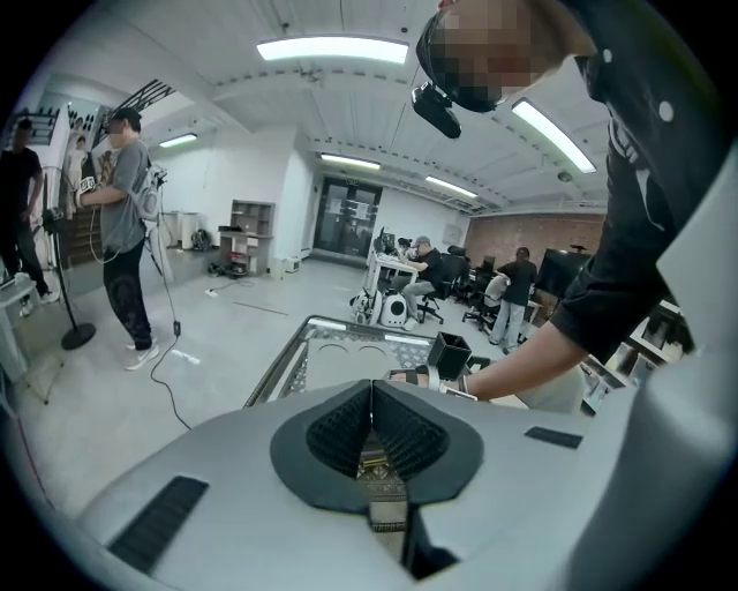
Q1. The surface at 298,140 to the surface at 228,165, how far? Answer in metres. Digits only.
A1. 1.43

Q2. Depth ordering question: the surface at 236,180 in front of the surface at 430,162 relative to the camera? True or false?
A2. true

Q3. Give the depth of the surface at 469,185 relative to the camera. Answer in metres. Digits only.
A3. 3.35

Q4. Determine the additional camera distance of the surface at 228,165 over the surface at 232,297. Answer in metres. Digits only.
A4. 0.37

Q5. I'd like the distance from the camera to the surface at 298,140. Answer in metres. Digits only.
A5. 2.44

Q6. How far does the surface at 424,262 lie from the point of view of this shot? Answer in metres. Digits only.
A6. 2.19

